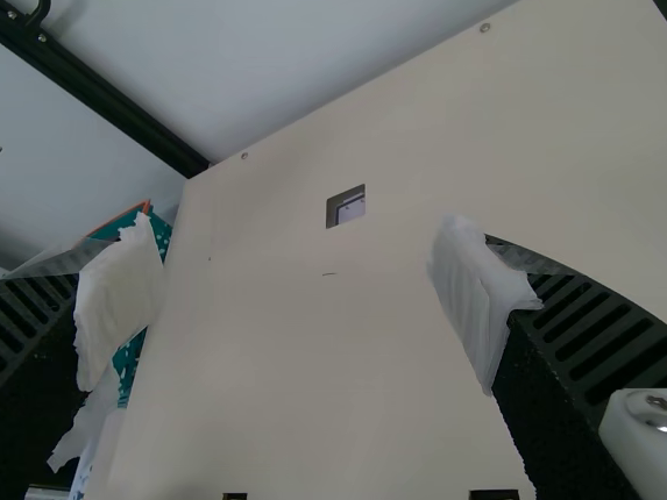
Need depth of the surface at (147, 34) from the camera.
A. 702mm
B. 341mm
A.
In terms of distance to the camera, which is greater: the surface at (378, 30) or the surface at (271, 352)?
A. the surface at (271, 352)
B. the surface at (378, 30)
B.
What's the depth to the surface at (7, 72)?
A. 752mm
B. 2259mm
C. 1085mm
D. 1566mm
A.
How far does the surface at (364, 352) lie from the point of view of this shot?
A. 493mm
B. 847mm
A.
Let me check the distance from the surface at (271, 352) to the surface at (378, 30).
A. 492mm
B. 230mm
C. 107mm
A.
how far is it the surface at (311, 292) to the surface at (546, 27)
A. 789mm
B. 429mm
B.
Not the pixel distance, the real one: how far is the surface at (7, 72) from the surface at (147, 34)?
A. 474mm
B. 838mm
C. 1483mm
D. 268mm
D.
I'm checking: the surface at (311, 292) further than 300mm from the camera?
A. No
B. Yes
B.
